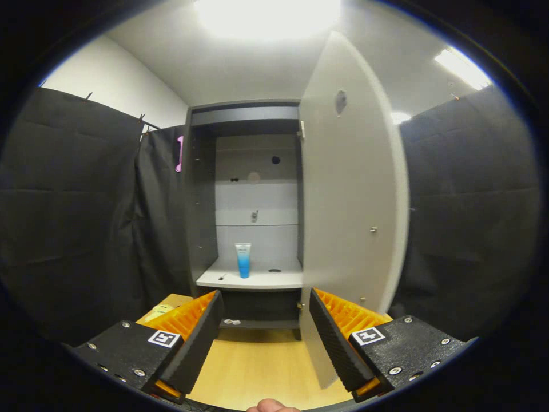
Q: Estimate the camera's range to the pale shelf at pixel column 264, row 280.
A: ~53.0 cm
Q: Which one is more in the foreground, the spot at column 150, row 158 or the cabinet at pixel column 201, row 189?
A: the cabinet at pixel column 201, row 189
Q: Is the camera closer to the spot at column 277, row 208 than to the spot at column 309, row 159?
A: no
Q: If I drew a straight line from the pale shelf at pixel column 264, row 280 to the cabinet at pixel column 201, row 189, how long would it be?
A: ~40.0 cm
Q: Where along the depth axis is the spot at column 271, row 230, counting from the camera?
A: ~75.3 cm
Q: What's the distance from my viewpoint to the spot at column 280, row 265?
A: ~66.8 cm
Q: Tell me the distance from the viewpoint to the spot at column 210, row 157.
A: ~69.0 cm
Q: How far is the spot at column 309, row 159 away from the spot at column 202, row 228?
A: ~42.5 cm
